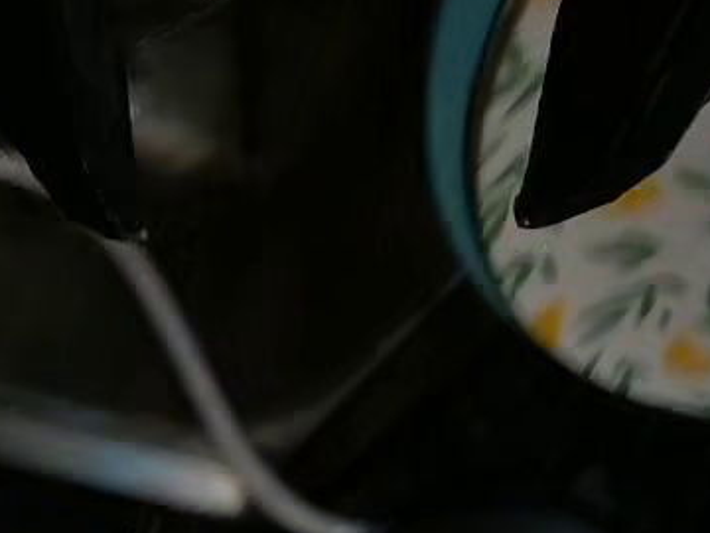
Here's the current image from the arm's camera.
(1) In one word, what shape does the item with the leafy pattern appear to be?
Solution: Round
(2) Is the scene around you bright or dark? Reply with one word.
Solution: Dark
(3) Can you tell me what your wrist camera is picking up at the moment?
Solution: The view is dim and blurry, with two dark gripper fingers reaching in from the top. On the right is part of a pale round item with a teal rim and a pattern of green leaves and yellow-orange patches. On the left, some greyish, metallic-looking bars or edges show against a mostly black background.
(4) Say the depth of the plate at <659, 297>. Give it in inches.
Solution: Roughly 8.0 in
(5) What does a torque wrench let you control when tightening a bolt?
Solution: How much turning force is applied
